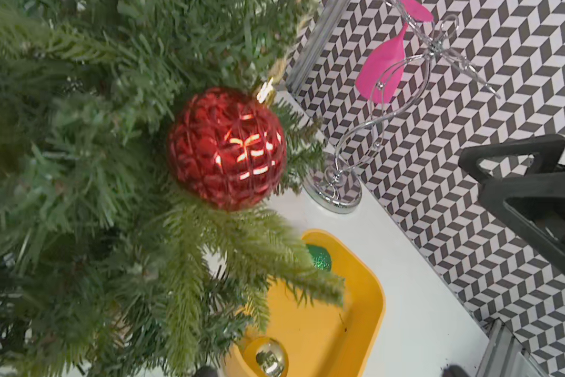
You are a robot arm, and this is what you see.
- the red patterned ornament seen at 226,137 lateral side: Left
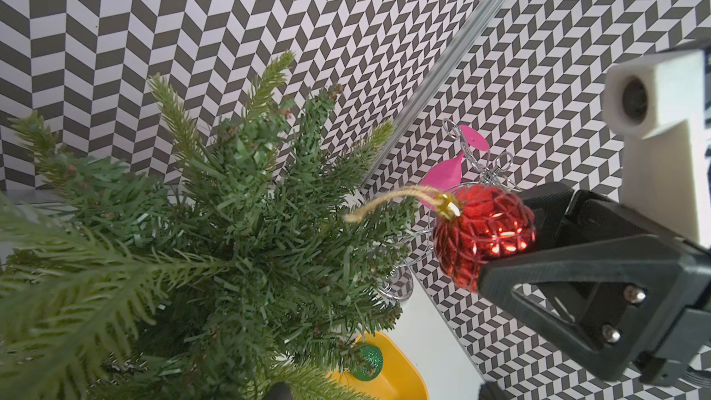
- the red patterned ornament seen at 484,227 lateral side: Right
